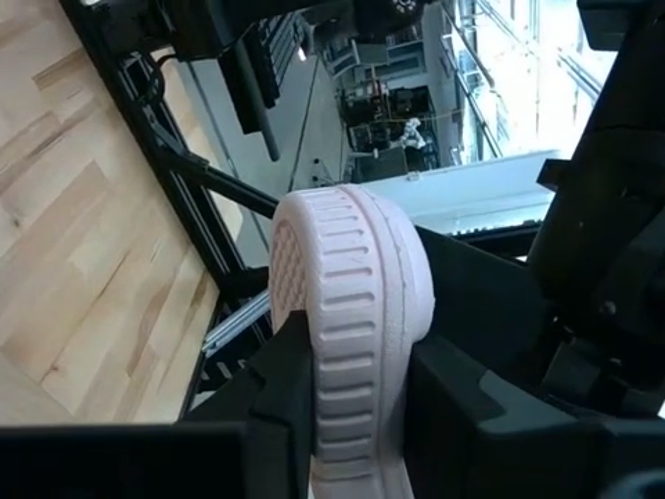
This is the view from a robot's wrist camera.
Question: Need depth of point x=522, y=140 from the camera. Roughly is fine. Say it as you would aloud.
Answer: One hundred eighty-two inches

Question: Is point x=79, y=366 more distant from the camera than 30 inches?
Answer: No

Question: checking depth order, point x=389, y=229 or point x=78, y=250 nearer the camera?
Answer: Point x=389, y=229

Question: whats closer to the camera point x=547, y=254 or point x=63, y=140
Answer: Point x=547, y=254

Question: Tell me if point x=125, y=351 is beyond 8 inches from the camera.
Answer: Yes

